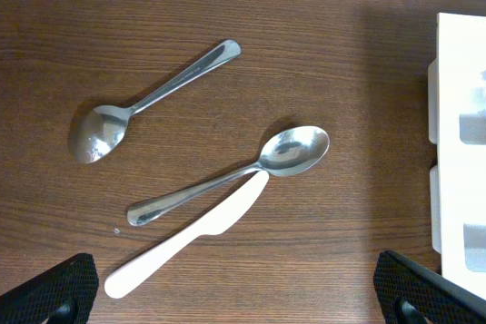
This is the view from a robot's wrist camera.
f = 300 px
My camera shows the white knife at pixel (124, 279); should I move up or down in this frame to point straight at it? Return JSON. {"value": "down"}
pointing at the metal handle at pixel (225, 51): required horizontal and vertical move
Measure in mm. Return JSON. Count right and down as positive. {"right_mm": -11, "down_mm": -45}
Tell me if the tool tip is pointed at the metal spoon at pixel (296, 148) with no more than 40 mm of miss. Return JSON. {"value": false}
How much further along its pointing direction must the tool tip go to reach the level of the white knife? Measure in mm. Return JSON. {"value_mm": 116}
The gripper must shift which way to line up with the white knife, left or right? Return JSON. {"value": "left"}
